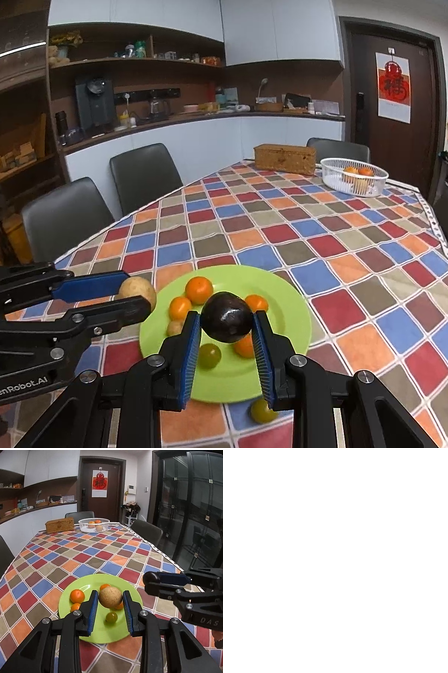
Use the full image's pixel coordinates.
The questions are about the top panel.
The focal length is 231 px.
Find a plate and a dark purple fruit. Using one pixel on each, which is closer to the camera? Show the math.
Plate: pixel (294, 319), depth: about 27.7 cm
Dark purple fruit: pixel (227, 321), depth: about 11.7 cm
Compare the depths: 11.7 < 27.7
Answer: dark purple fruit
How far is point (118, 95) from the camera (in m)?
1.191
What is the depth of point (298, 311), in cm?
28.5
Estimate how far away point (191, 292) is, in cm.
31.1
